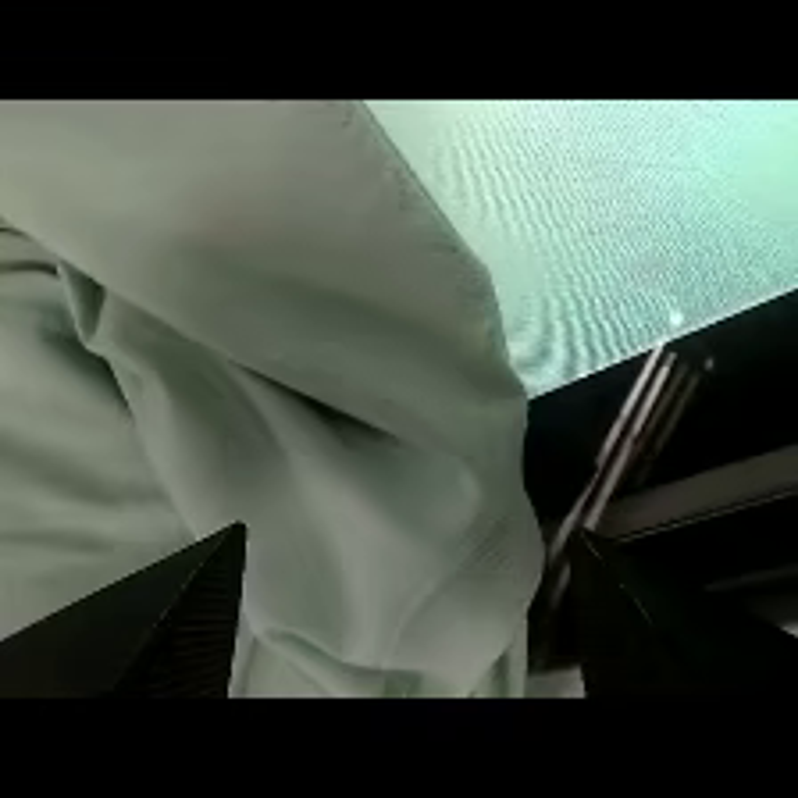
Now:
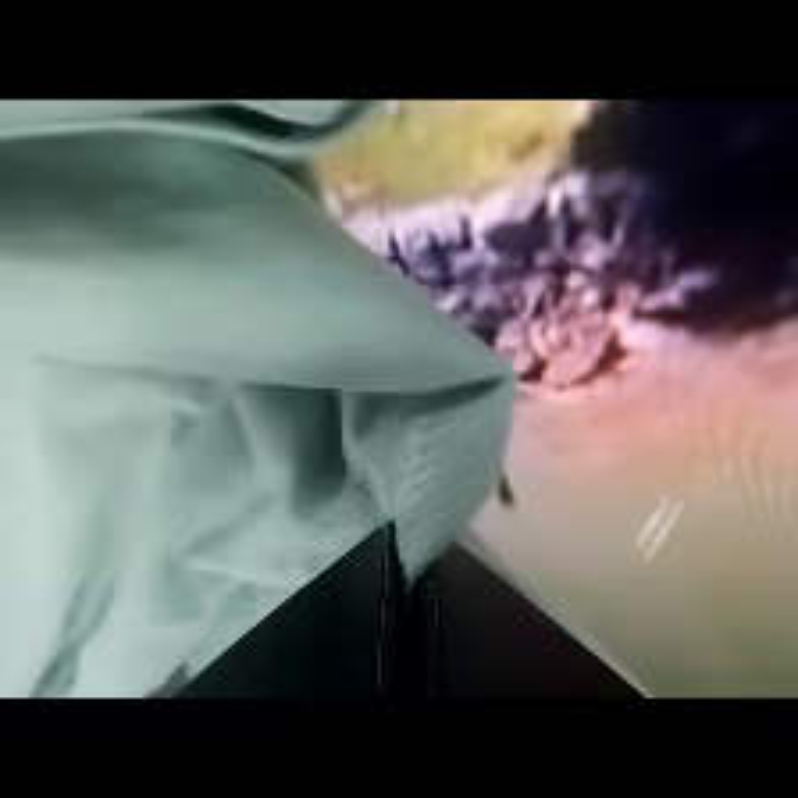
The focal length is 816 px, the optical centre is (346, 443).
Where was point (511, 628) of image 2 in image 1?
on the gripper
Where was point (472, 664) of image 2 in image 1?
on the gripper
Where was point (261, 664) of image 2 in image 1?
on the gripper
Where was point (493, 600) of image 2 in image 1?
on the gripper
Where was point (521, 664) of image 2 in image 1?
on the gripper
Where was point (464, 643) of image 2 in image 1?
on the gripper
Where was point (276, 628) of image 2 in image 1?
on the gripper
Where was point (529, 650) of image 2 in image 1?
on the gripper
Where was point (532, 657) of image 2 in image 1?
on the gripper
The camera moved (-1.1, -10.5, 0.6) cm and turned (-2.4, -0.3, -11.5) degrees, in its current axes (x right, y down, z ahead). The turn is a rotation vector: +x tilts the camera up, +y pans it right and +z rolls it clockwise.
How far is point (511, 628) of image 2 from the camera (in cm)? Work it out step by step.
Same point in image 1: it moves with the camera, so can't triangulate
Estimated depth ~ 12.2 cm
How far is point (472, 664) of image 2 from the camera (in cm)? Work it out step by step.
Same point in image 1: it moves with the camera, so can't triangulate
Estimated depth ~ 11.8 cm
